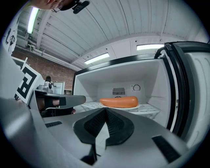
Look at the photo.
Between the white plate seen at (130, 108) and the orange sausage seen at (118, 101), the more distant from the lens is the orange sausage.
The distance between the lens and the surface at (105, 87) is 15.0 in.
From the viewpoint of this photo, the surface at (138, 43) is 52.8 in away.
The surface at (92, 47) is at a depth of 65.8 in.
